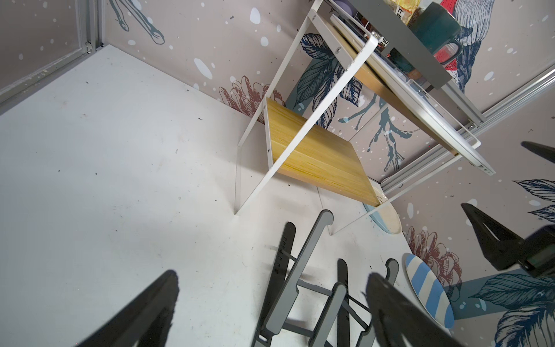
Prompt: depth of the point at (94, 47)
Answer in a sentence.
Response: Seen from the camera, the point at (94, 47) lies at a depth of 0.491 m.

Prompt: Depth estimate for the point at (494, 201), please. Answer in a sentence.
Response: The range from the camera to the point at (494, 201) is 0.637 m.

Prompt: Which one is more distant from the lens: the point at (252, 246) or the point at (79, 45)? Answer in a sentence.
Response: Of the point at (252, 246) and the point at (79, 45), the camera is farther from the point at (79, 45).

Prompt: Estimate how far the point at (94, 47) lies from the point at (466, 52) in the physical scene. Answer in a sentence.
Response: The segment joining the point at (466, 52) and the point at (94, 47) has a length of 1.035 m.

Prompt: From the camera, how far is the point at (466, 52)? Answer in a sentence.
Response: Judging by eye, the point at (466, 52) is 0.579 m from the camera.

Prompt: closer to camera: the point at (139, 20) or the point at (391, 92)? Answer in a sentence.
Response: Checking the point at (139, 20) against the point at (391, 92), the one with less depth is the point at (391, 92).

